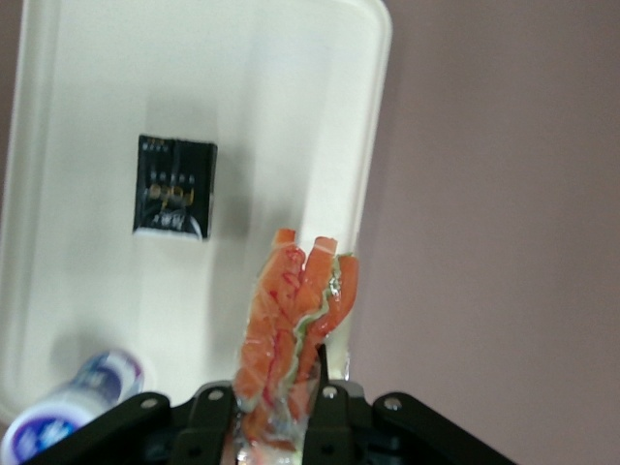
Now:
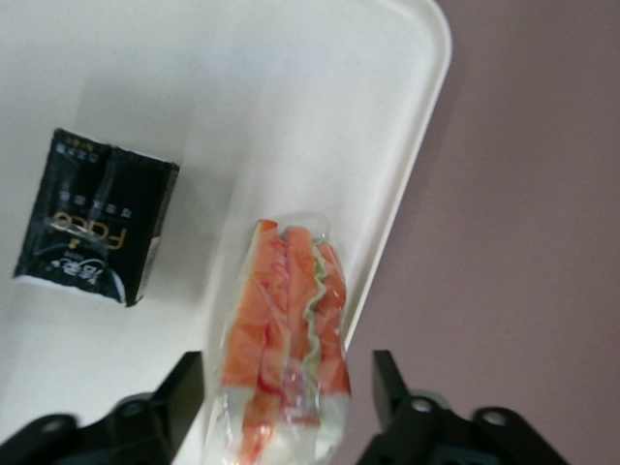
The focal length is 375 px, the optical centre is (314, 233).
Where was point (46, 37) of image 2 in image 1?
[119, 78]
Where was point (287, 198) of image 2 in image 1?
[293, 154]
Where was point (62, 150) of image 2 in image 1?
[146, 147]
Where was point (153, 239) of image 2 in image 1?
[210, 195]
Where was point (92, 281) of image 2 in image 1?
[179, 225]
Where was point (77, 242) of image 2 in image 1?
[166, 203]
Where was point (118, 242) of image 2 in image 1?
[190, 200]
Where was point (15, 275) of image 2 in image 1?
[134, 229]
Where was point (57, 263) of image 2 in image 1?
[157, 217]
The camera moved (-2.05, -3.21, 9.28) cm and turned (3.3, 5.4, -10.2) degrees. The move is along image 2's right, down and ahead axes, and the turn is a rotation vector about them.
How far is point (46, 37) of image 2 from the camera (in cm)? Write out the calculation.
Same point in image 1: (119, 78)
Lens distortion: small
Without the rotation = (119, 78) rotated by (-3.3, -5.4, 10.2) degrees = (108, 60)
Parallax in x = 108 - 46 = 62 px
Pixels from centre = 108 - 314 = -206 px
Depth = (focal length * move right - pixels from centre * move ahead) / parallax = (375 * (-2.05) - (-206) * 9.28) / 62 = (-768.75 - (-1911.68)) / 62 = 1142.93 / 62 = 18.4 cm
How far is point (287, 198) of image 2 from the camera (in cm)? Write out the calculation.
Same point in image 1: (293, 154)
Lens distortion: small
Without the rotation = (293, 154) rotated by (-3.3, -5.4, 10.2) degrees = (270, 170)
Parallax in y = 170 - 198 = -28 px
Pixels from centre = 170 - 233 = -63 px
Depth = (focal length * move down - pixels from centre * move ahead) / parallax = (375 * (-3.21) - (-63) * 9.28) / (-28) = (-1203.75 - (-584.64)) / (-28) = -619.11 / (-28) = 22.1 cm
